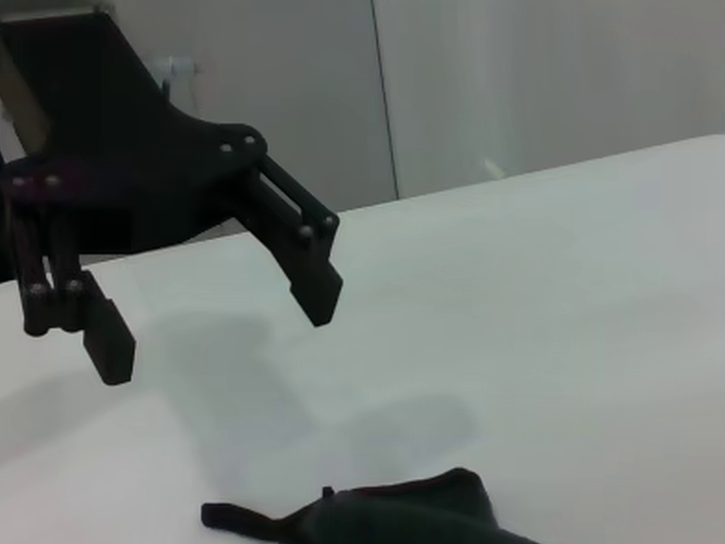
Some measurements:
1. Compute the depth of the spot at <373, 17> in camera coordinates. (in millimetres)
Looks like 2088 mm.
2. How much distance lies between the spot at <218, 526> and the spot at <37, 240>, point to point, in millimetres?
roughly 177 mm
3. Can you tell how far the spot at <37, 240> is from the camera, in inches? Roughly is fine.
15 in.
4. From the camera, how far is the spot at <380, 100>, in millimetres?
Depth: 2154 mm.
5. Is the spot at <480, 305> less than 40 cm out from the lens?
No.
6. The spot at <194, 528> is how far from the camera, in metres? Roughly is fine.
The depth is 0.50 m.
